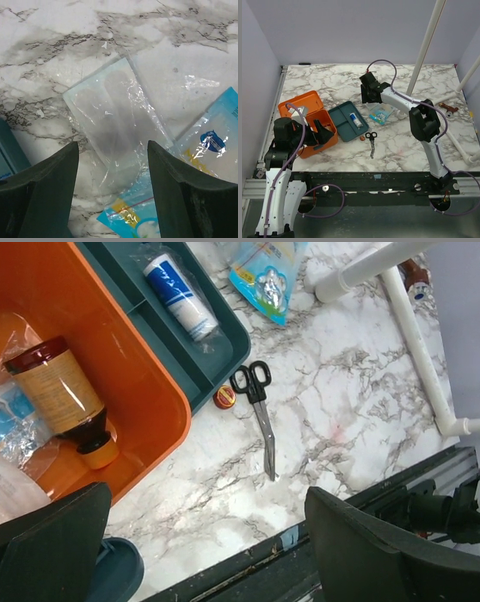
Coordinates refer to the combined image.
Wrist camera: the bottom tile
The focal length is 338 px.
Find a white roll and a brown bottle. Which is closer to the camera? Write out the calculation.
White roll: at (180, 295), depth ≈ 32.6 cm
Brown bottle: at (61, 397), depth ≈ 23.4 cm
Compare the depths: 23.4 < 32.6
Closer to the camera: brown bottle
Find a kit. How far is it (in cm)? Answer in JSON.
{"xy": [71, 320], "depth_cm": 22.3}
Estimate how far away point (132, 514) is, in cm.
31.4
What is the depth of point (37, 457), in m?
0.260
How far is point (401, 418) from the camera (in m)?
0.601
